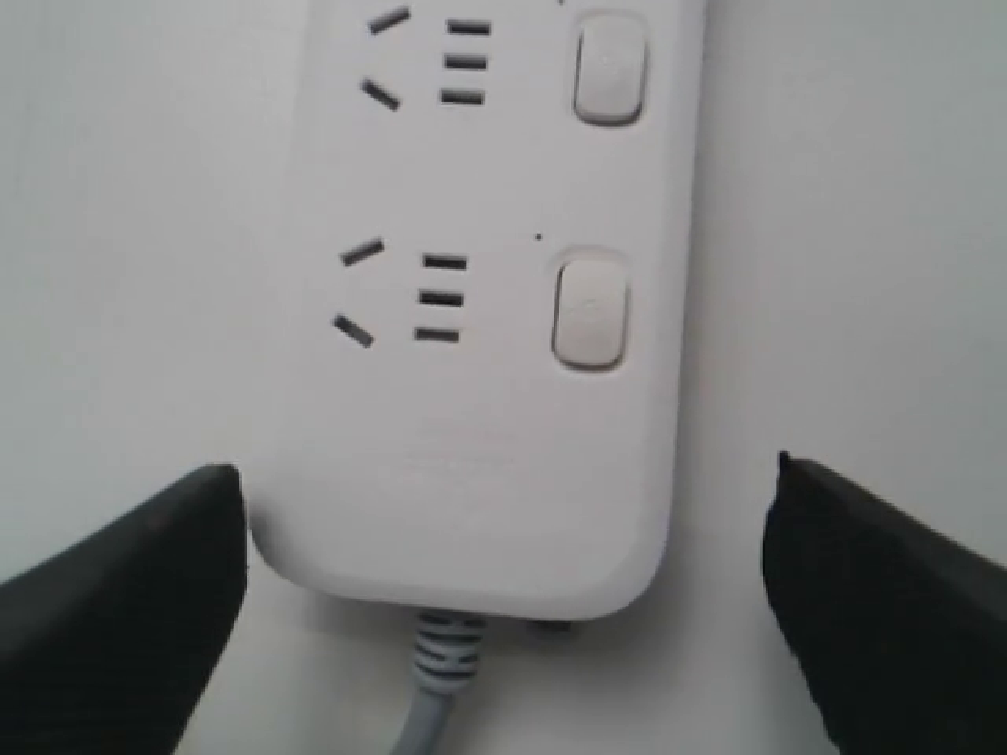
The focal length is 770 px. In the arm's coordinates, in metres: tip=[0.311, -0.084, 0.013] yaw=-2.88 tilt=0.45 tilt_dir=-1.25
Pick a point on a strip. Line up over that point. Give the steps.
Strip: pixel (474, 409)
Where the gripper would land: (512, 546)
Error right in the image ~ -0.007 m
Error up in the image ~ 0.021 m
Image right, in the arm's axes = (cos(yaw), sin(yaw)) = (cos(-2.88), sin(-2.88)) = (-0.966, -0.259)
Image up, in the arm's axes = (-sin(yaw), cos(yaw)) = (0.259, -0.966)
Move = error right * image right + error up * image up = -0.007 * (-0.966, -0.259) + 0.021 * (0.259, -0.966) = (0.012, -0.018) m
Goal = tip + move = (0.311, -0.084) + (0.012, -0.018) = (0.323, -0.102) m
Length of the move = sqrt(0.012**2 + (-0.018)**2) = 0.022 m
Already lined up (within 0.02 m)? 0.022 >= 0.02, so no
